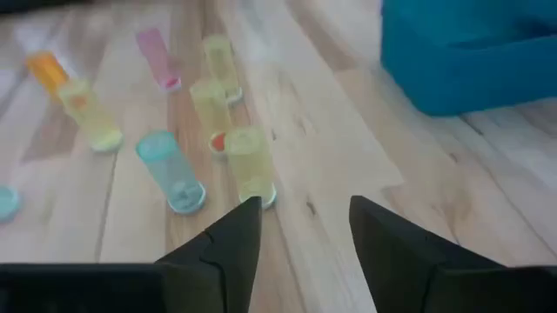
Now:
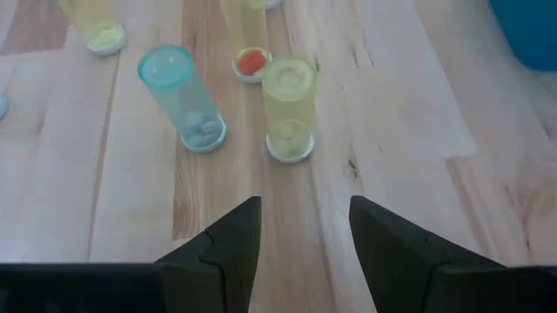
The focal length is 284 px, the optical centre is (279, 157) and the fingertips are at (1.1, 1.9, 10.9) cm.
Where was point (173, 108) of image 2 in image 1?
[162, 176]
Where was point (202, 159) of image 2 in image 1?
[187, 220]
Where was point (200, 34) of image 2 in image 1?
[181, 126]
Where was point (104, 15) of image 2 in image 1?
[107, 122]
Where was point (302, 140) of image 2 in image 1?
[266, 191]
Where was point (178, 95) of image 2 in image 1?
[166, 165]
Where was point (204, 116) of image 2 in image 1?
[187, 184]
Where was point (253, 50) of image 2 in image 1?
[222, 133]
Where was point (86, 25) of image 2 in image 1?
[91, 130]
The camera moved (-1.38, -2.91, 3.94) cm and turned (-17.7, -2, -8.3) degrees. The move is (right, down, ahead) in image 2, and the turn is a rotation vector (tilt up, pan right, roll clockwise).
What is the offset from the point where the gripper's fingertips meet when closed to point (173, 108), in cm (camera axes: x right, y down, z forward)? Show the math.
Match in image 1: (162, 176)
Lens distortion: small
With the camera's turn undone = (162, 176) rotated by (17.7, 2, 8.3) degrees = (174, 70)
Disparity in y = 70 - 108 = -38 px
Pixels from centre = 70 - 157 = -87 px
Depth = (focal length * move down - pixels from centre * move ahead) / disparity = (284 * (-2.91) - (-87) * 3.94) / (-38) = (-826.44 - (-342.78)) / (-38) = -483.66 / (-38) = 12.7 cm
Right of the camera = (x - centre x) * depth / focal length = (173 - 279) * 12.7 / 284 = -4.7 cm
Down from the camera = (y - centre y) * depth / focal length = (108 - 157) * 12.7 / 284 = -2.2 cm
From the fingertips = (right, down, depth) - fingertips = (-4.7, -2.2, 12.7) - (1.1, 1.9, 10.9) = (-5.8, -4.1, 1.8) cm
Between the fingers? no
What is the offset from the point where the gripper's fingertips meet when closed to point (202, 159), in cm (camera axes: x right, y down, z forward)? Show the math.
Match in image 1: (187, 220)
Lens distortion: small
With the camera's turn undone = (187, 220) rotated by (17.7, 2, 8.3) degrees = (197, 118)
Disparity in y = 118 - 159 = -41 px
Pixels from centre = 118 - 157 = -39 px
Depth = (focal length * move down - pixels from centre * move ahead) / disparity = (284 * (-2.91) - (-39) * 3.94) / (-41) = (-826.44 - (-153.66)) / (-41) = -672.78 / (-41) = 16.4 cm
Right of the camera = (x - centre x) * depth / focal length = (202 - 279) * 16.4 / 284 = -4.4 cm
Down from the camera = (y - centre y) * depth / focal length = (159 - 157) * 16.4 / 284 = 0.1 cm
From the fingertips = (right, down, depth) - fingertips = (-4.4, 0.1, 16.4) - (1.1, 1.9, 10.9) = (-5.5, -1.8, 5.5) cm
Between the fingers? no
